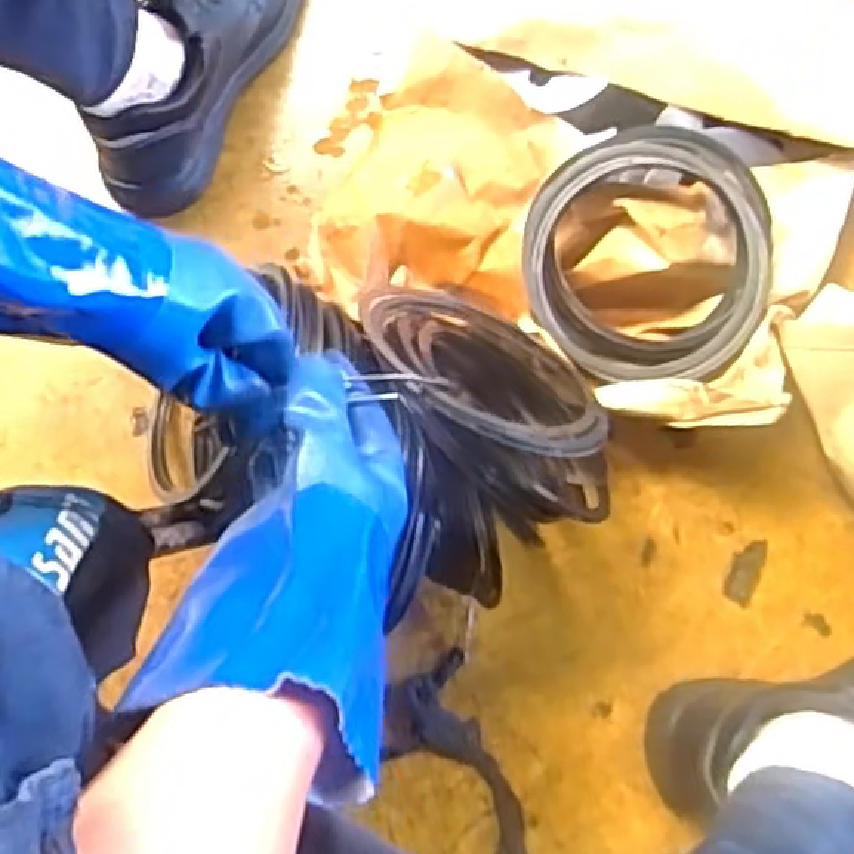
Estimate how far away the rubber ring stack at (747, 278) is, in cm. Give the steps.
Opposite edges: (646, 126), (646, 382)
True size ≈ 18.7 cm
Size in the image = 382 - 126 = 256 px
Focal length ≈ 1010 px
Depth = focal length · true size / size in the image = 1010 · 18.7 / 256 = 73.8 cm
